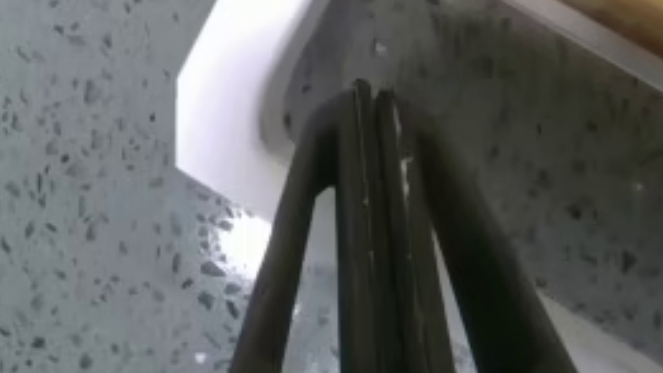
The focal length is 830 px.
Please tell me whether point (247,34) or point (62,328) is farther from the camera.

Point (62,328).

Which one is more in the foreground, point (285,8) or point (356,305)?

Point (356,305).

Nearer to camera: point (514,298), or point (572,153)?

Point (514,298).

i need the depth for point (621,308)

17 cm.

